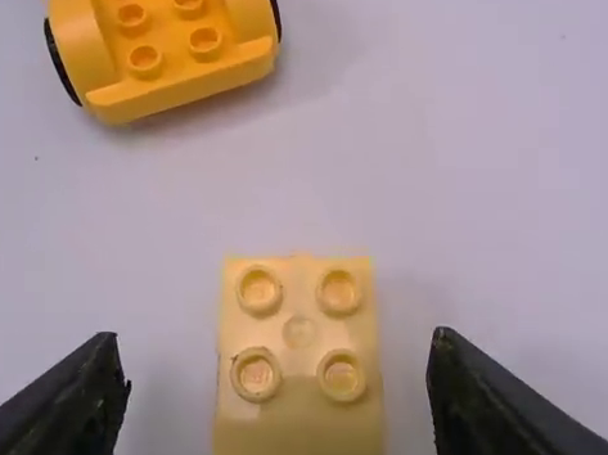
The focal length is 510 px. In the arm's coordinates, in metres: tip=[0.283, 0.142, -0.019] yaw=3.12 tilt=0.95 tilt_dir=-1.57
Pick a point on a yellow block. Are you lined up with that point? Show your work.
Yellow block: at (298, 374)
Going straight down, the gripper lands at: (276, 359)
Gap right in the image ≈ 0.004 m
Gap up in the image ≈ -0.003 m
Image right, in the arm's axes = (cos(yaw), sin(yaw)) = (cos(3.12), sin(3.12)) = (-1.000, 0.022)
Image up, in the arm's axes = (-sin(yaw), cos(yaw)) = (-0.022, -1.000)
Move = gap right × image right + gap up × image up = 0.004 × (-1.000, 0.022) + (-0.003) × (-0.022, -1.000) = (-0.004, 0.003) m
Goal = tip + move = (0.283, 0.142) + (-0.004, 0.003) = (0.279, 0.145) m
Distance to move = √((-0.004)² + 0.003²) = 0.005 m
Lined up (within 0.02 m)? 0.005 < 0.02, so yes
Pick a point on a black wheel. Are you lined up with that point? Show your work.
Black wheel: at (46, 26)
Going straight down, the gripper lands at: (276, 359)
Gap right in the image ≈ -0.059 m
Gap up in the image ≈ 0.083 m
Image right, in the arm's axes = (cos(yaw), sin(yaw)) = (cos(3.12), sin(3.12)) = (-1.000, 0.022)
Image up, in the arm's axes = (-sin(yaw), cos(yaw)) = (-0.022, -1.000)
Move = gap right × image right + gap up × image up = -0.059 × (-1.000, 0.022) + 0.083 × (-0.022, -1.000) = (0.057, -0.084) m
Goal = tip + move = (0.283, 0.142) + (0.057, -0.084) = (0.340, 0.058) m
Distance to move = √(0.057² + (-0.084)²) = 0.102 m
Lined up (within 0.02 m)? 0.102 ≥ 0.02, so no
